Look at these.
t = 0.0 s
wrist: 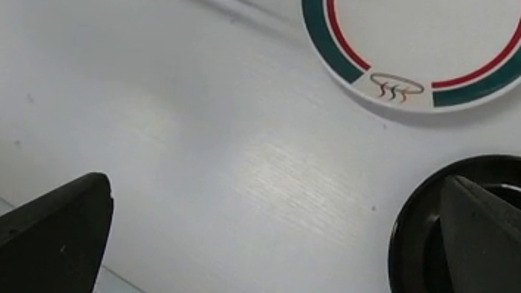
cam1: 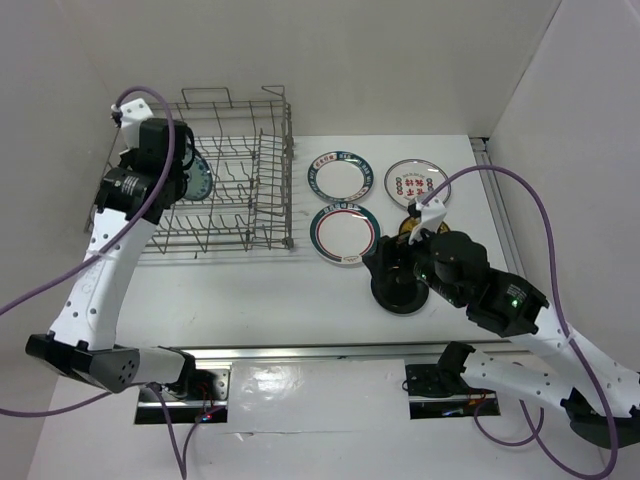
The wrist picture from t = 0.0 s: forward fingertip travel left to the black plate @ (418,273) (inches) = 3.5
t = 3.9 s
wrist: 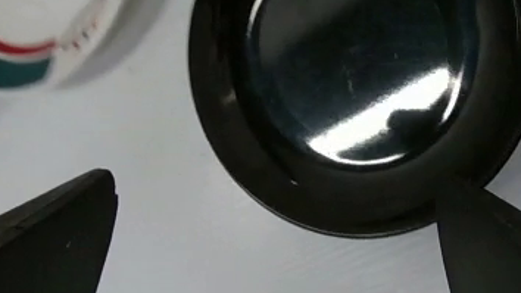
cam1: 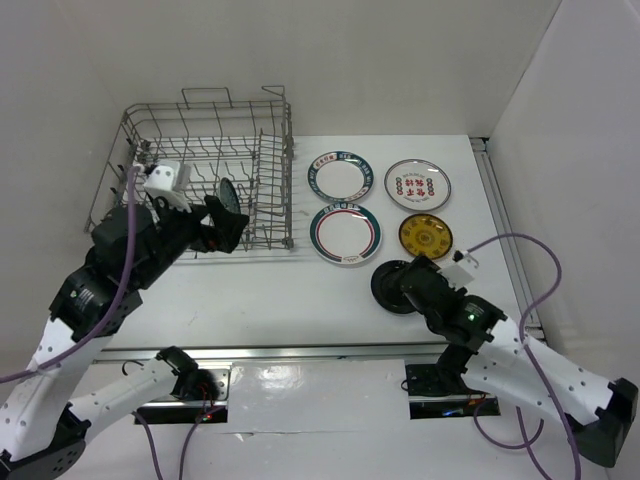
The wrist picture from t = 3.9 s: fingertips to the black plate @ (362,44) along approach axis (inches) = 3.8
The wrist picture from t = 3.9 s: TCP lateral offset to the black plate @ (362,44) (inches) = right by 1.3
